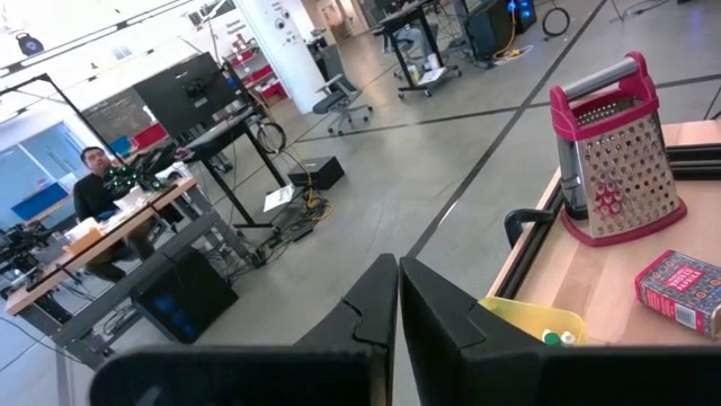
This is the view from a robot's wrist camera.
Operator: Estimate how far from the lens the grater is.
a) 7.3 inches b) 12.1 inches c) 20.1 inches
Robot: c
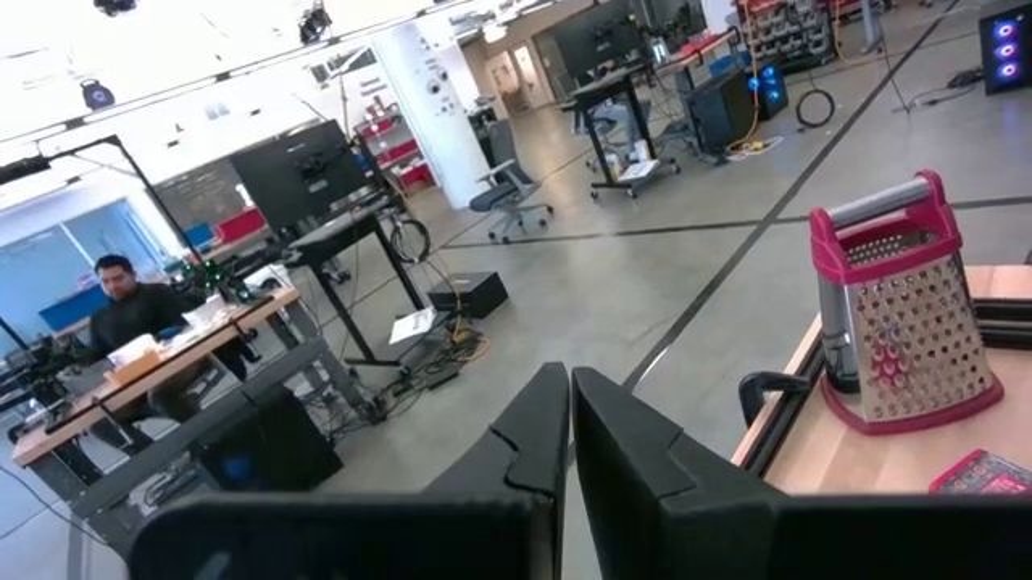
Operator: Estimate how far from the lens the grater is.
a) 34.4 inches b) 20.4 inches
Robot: b
